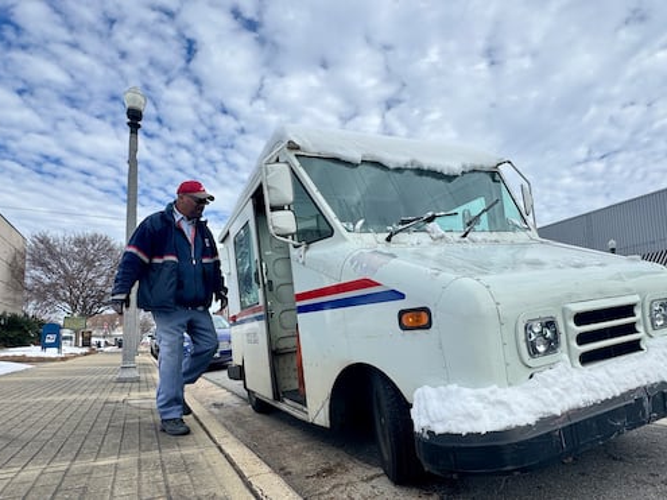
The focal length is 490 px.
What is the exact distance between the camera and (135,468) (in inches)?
134

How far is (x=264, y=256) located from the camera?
15.6 ft

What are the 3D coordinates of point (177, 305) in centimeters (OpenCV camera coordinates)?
(-139, 49, 445)

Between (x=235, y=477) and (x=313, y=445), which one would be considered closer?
(x=235, y=477)

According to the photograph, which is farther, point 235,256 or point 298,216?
point 235,256

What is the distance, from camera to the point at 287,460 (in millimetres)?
3637

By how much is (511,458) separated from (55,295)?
42.0m

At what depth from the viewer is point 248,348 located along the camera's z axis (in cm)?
530

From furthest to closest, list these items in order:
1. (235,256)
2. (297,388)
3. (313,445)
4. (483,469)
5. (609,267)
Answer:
(235,256), (297,388), (313,445), (609,267), (483,469)

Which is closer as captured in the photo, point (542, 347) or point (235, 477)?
point (542, 347)

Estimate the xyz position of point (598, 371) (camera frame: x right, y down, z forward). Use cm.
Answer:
(128, 58, 228)

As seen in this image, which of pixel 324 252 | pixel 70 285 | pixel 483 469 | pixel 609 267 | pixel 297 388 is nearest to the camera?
pixel 483 469

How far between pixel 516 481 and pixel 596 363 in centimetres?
85

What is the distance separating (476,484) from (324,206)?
1.96 metres

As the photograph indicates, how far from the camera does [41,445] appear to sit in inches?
165

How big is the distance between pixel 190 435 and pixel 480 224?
3.10 m

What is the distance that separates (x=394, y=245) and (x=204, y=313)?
2.37 meters

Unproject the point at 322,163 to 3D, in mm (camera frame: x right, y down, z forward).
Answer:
(-77, -641, 3651)

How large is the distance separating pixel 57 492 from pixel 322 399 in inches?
64.1

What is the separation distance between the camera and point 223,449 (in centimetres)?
379

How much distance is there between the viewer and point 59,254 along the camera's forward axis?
38.3m

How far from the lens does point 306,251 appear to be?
11.4 ft

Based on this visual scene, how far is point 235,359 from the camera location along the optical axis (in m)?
6.17
